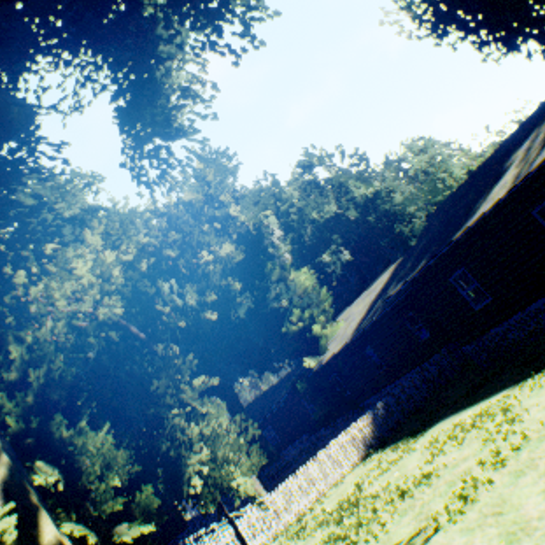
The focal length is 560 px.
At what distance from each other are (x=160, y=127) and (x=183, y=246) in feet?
76.8

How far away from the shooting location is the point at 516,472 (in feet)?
37.1

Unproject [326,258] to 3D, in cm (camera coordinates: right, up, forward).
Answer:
(424, 155, 4759)

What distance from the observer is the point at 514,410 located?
50.8ft

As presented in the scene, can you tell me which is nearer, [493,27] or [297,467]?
[493,27]

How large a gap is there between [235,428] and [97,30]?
55.7ft

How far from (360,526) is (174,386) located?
6469 mm

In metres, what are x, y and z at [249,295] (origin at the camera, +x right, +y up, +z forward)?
(-1.72, -1.20, 38.30)

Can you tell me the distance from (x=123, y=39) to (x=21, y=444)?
77.5 feet

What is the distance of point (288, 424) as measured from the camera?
5855 cm

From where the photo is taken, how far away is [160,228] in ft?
143

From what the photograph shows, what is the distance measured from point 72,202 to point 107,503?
3479 centimetres

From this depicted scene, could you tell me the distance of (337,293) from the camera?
180 ft

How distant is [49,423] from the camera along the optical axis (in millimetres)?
33449

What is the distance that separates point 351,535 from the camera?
49.0 ft

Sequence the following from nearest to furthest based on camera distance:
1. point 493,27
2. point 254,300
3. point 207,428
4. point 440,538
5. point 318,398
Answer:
point 440,538, point 207,428, point 493,27, point 254,300, point 318,398

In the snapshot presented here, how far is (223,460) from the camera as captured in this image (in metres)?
18.5

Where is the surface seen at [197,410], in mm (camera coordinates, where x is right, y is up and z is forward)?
(-2527, -4209, 18930)

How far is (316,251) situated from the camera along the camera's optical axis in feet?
164

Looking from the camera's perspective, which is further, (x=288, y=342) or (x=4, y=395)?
(x=288, y=342)

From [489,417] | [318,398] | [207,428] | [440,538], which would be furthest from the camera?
[318,398]

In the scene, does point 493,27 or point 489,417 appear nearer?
point 489,417

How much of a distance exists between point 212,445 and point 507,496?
9829 millimetres
